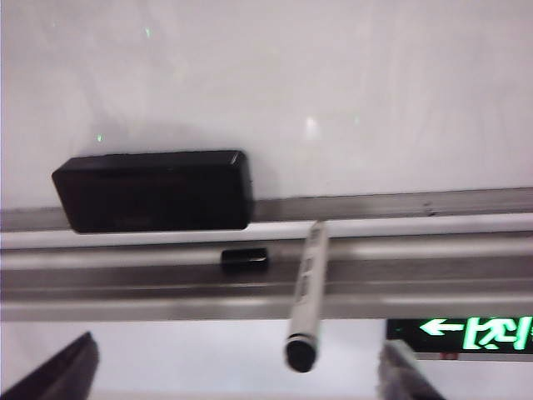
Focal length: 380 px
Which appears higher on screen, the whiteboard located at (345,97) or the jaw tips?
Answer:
the whiteboard located at (345,97)
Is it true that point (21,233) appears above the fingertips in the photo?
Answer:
yes
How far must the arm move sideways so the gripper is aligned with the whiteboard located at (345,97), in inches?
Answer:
2 right
